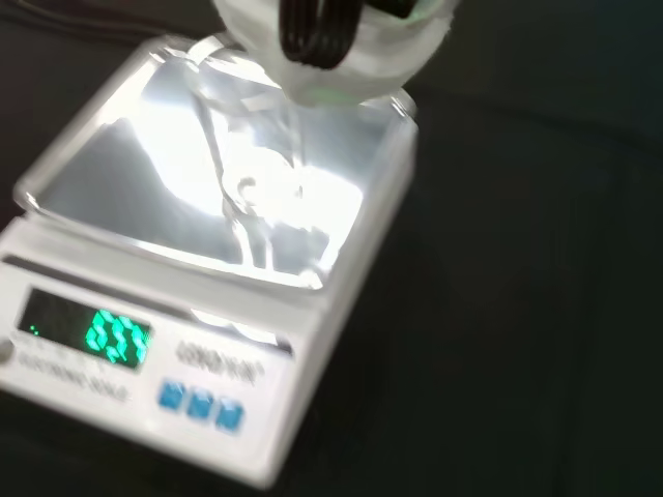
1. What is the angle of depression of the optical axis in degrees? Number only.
54
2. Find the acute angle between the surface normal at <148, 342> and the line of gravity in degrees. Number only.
29
